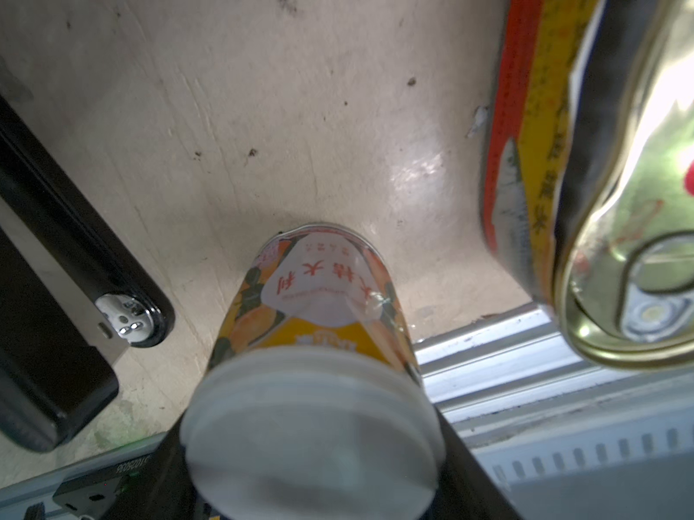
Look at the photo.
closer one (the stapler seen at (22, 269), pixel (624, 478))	the stapler seen at (22, 269)
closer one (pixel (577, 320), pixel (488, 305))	pixel (577, 320)
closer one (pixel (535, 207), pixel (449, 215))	pixel (535, 207)
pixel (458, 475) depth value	6.9 cm
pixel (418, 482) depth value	6.6 cm
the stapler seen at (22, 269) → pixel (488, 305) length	18.0 cm
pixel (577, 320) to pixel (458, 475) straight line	5.2 cm
